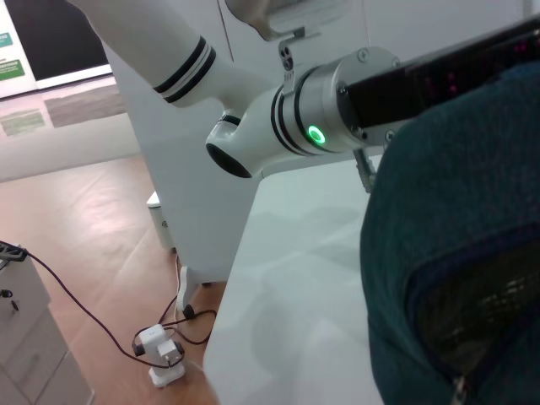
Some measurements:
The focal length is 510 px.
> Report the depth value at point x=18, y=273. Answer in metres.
1.28m
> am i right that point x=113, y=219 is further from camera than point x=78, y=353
yes
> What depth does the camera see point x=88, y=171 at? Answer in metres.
4.16m
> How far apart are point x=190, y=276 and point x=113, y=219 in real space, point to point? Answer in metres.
1.34m
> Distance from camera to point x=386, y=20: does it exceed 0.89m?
yes
